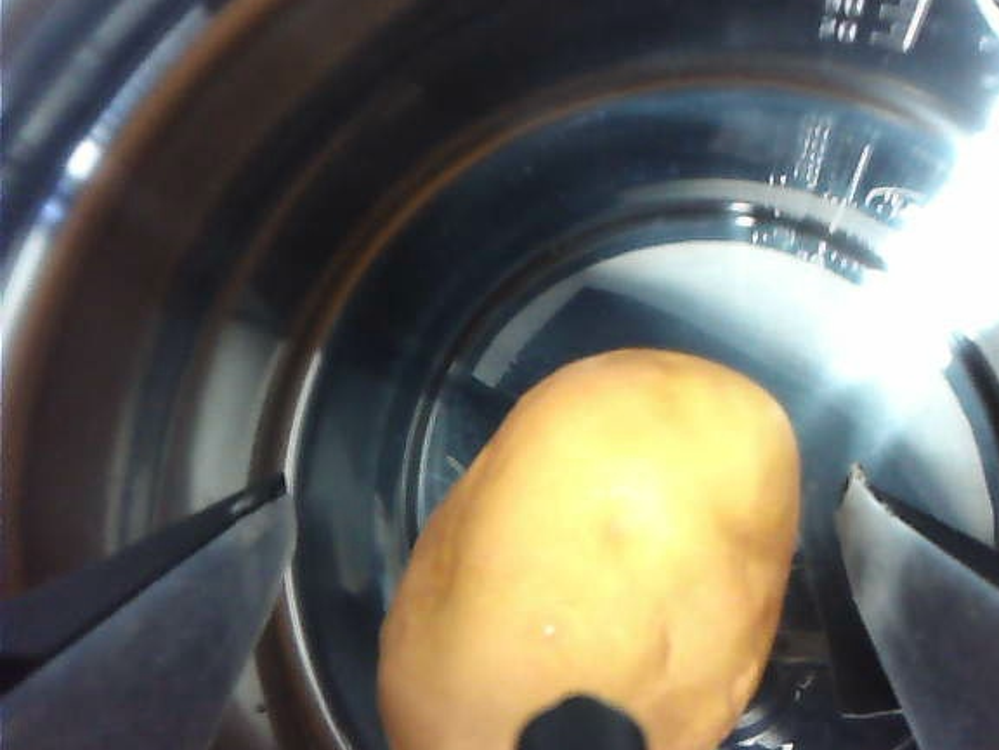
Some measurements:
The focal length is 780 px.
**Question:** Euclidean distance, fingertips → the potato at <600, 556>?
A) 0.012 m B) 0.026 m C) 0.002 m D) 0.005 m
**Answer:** B) 0.026 m

